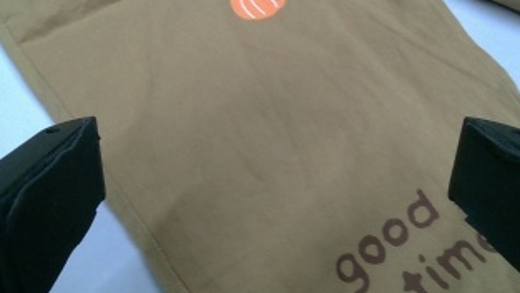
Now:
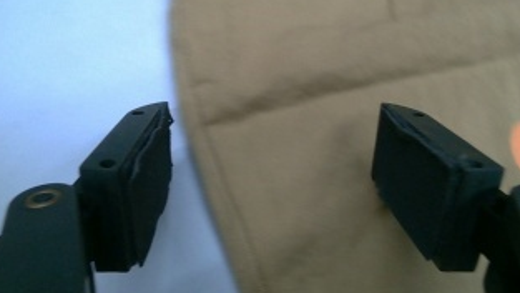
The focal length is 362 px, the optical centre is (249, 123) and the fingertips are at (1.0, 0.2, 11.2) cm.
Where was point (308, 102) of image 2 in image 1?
[92, 13]
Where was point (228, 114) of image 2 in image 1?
[34, 32]
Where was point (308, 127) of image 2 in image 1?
[97, 27]
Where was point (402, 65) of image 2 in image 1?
out of view
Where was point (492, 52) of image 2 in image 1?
out of view
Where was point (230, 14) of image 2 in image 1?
out of view
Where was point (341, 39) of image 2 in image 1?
out of view
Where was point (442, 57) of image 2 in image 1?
out of view
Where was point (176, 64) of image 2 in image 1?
out of view
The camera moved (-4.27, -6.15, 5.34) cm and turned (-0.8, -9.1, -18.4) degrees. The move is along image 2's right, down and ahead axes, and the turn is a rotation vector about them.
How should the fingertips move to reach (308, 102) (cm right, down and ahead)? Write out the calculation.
In image 1: (92, 13)
Lens distortion: small
Corrected for the turn = (92, 13) rotated by (0.8, 9.1, 18.4) degrees = (196, -21)
Parallax in y = -21 − 102 = -123 px
Pixels from centre = -21 − 123 = -144 px
Depth = (focal length × move down − pixels from centre × move ahead) / parallax = (362 × (-6.15) − (-144) × 5.34) / (-123) = (-2226.3 − (-768.96)) / (-123) = -1457.34 / (-123) = 11.8 cm
Right of the camera = (x − centre x) × depth / focal length = (308 − 249) × 11.8 / 362 = 1.9 cm
Down from the camera = (y − centre y) × depth / focal length = (102 − 123) × 11.8 / 362 = -0.7 cm
From the fingertips = (right, down, depth) − fingertips = (1.9, -0.7, 11.8) − (1.0, 0.2, 11.2) = (0.9, -0.9, 0.6) cm
Between the fingers? maybe
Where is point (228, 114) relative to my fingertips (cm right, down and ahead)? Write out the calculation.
In image 1: (34, 32)
Lens distortion: small
Corrected for the turn = (34, 32) rotated by (0.8, 9.1, 18.4) degrees = (141, -17)
Parallax in y = -17 − 114 = -131 px
Pixels from centre = -17 − 123 = -140 px
Depth = (focal length × move down − pixels from centre × move ahead) / parallax = (362 × (-6.15) − (-140) × 5.34) / (-131) = (-2226.3 − (-747.6)) / (-131) = -1478.7 / (-131) = 11.3 cm
Right of the camera = (x − centre x) × depth / focal length = (228 − 249) × 11.3 / 362 = -0.7 cm
Down from the camera = (y − centre y) × depth / focal length = (114 − 123) × 11.3 / 362 = -0.3 cm
From the fingertips = (right, down, depth) − fingertips = (-0.7, -0.3, 11.3) − (1.0, 0.2, 11.2) = (-1.7, -0.5, 0.1) cm
Between the fingers? yes
